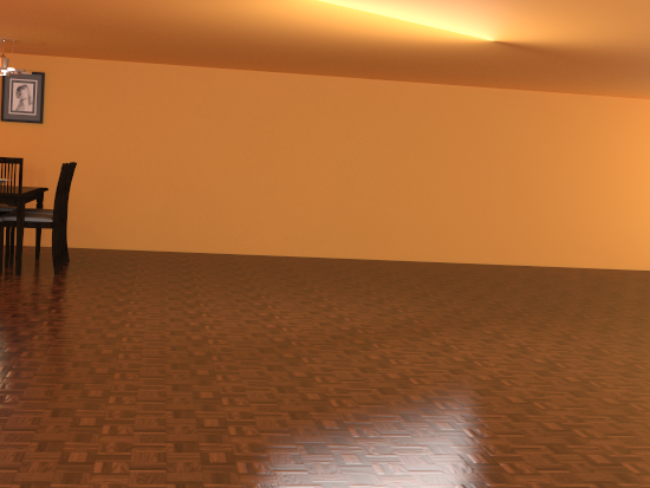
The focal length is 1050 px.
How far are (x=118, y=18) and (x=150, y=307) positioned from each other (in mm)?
1752

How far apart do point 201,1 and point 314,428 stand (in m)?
2.62

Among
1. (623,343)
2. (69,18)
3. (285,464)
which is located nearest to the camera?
(285,464)

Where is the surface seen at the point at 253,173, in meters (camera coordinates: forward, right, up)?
(9.79, -0.67, 0.66)

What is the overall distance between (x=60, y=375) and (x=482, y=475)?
1919 millimetres

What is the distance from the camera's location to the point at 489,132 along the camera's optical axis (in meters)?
10.1

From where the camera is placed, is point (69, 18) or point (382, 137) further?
point (382, 137)

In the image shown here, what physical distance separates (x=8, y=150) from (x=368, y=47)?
12.9 feet

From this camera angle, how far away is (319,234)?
32.6 ft

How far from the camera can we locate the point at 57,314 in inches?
230

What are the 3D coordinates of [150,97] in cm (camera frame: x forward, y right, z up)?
(959, -159, 134)

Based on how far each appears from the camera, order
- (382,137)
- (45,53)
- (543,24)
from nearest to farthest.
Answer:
(543,24), (45,53), (382,137)

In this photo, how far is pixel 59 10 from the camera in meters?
6.10

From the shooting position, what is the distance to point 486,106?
1007 centimetres

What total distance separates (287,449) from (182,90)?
21.8 ft

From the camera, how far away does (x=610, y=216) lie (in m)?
10.4

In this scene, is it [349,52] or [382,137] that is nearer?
[349,52]

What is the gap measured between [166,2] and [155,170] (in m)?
4.23

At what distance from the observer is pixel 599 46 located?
6.27 metres

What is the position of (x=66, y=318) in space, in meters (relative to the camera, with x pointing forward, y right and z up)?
(5.73, -1.40, -0.40)

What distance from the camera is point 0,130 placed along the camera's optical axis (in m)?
9.42

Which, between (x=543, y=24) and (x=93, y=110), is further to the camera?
(x=93, y=110)

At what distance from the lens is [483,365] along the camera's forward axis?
5007mm
